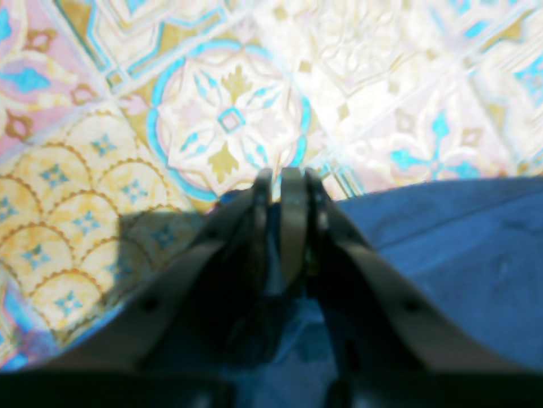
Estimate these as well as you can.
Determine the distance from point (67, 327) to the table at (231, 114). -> approx 13.9 cm
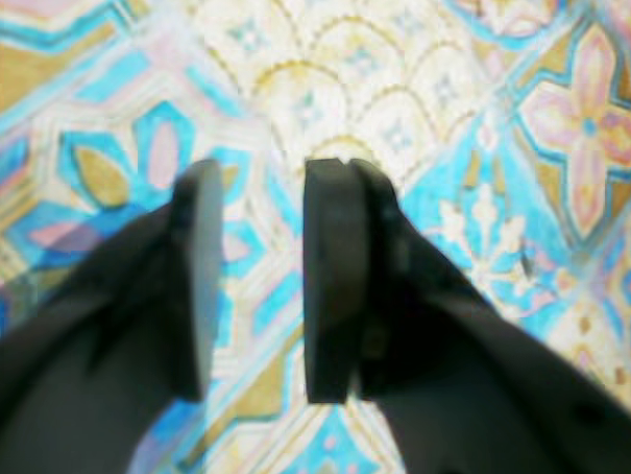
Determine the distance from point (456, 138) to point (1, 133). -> approx 15.0 cm
